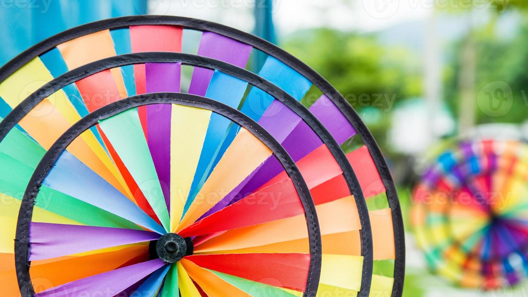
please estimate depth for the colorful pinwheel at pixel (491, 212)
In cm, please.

198.9

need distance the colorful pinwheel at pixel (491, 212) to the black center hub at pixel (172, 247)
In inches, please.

44.3

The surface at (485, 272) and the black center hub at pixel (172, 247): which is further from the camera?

surface at (485, 272)

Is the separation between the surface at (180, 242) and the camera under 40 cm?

No

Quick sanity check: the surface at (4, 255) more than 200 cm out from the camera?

No

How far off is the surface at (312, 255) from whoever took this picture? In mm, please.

1081

